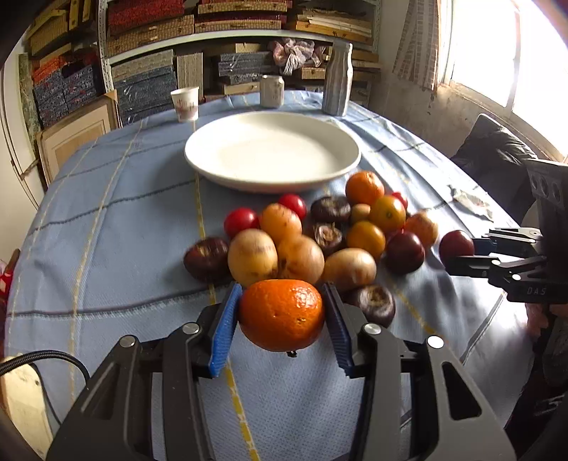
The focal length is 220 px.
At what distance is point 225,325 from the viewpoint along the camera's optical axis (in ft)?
0.28

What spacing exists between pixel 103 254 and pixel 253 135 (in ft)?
1.00

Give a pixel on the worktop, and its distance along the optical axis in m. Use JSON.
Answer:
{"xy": [106, 231], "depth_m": 0.208}

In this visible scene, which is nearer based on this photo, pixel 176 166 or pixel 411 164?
pixel 176 166

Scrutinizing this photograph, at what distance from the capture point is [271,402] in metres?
0.11

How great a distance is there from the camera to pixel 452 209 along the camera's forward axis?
0.26 m

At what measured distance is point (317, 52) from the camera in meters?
1.08

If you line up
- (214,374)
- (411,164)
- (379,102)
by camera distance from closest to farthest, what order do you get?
(214,374) → (411,164) → (379,102)

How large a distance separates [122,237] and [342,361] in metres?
0.25

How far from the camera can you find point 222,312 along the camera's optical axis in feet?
0.29

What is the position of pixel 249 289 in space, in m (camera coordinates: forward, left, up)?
(0.105, 0.015, -0.028)

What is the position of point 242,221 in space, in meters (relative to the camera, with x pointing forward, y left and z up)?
(0.190, 0.034, 0.011)

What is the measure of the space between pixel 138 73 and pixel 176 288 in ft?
4.54

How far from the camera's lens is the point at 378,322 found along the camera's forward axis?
134 mm

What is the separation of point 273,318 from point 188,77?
1442 mm

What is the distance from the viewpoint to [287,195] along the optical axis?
216 mm

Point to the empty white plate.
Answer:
[212,170]

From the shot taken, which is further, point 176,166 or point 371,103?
point 371,103

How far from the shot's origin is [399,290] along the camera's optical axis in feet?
0.56
